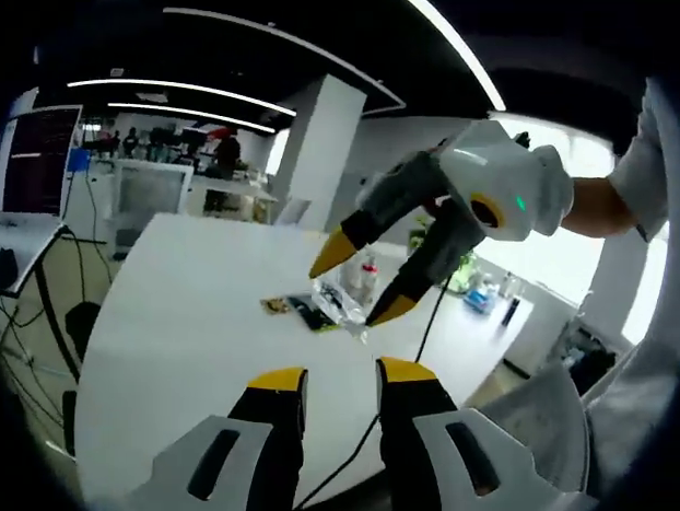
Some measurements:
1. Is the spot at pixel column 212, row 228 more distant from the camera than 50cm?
yes
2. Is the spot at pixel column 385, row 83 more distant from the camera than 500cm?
no
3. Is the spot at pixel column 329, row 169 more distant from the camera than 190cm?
yes
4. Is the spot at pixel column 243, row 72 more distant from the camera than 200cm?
yes
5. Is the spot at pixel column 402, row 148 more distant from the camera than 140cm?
yes
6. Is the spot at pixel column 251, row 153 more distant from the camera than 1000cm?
no
